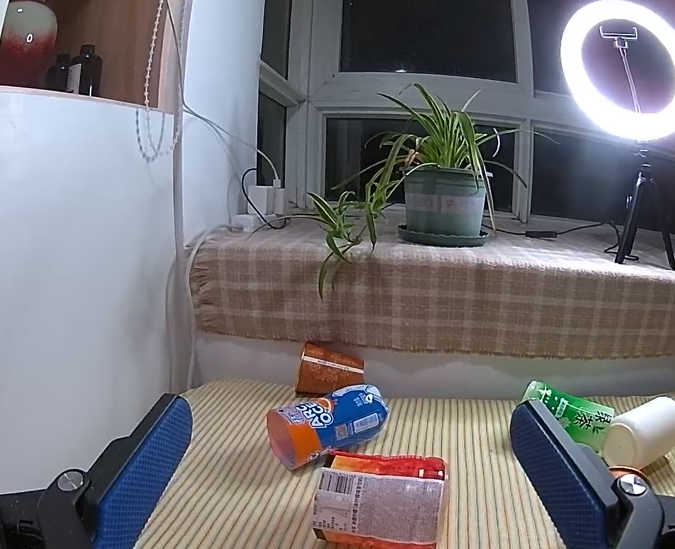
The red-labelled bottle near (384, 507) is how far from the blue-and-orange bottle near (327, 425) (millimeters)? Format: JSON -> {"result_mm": 135}
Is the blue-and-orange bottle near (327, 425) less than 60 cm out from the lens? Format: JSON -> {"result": true}
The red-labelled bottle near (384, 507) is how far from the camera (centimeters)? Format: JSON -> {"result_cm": 23.6}
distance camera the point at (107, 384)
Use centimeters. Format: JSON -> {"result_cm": 38.8}
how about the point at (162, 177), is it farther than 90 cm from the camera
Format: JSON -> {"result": false}
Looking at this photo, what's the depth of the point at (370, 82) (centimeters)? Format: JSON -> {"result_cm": 111.9}
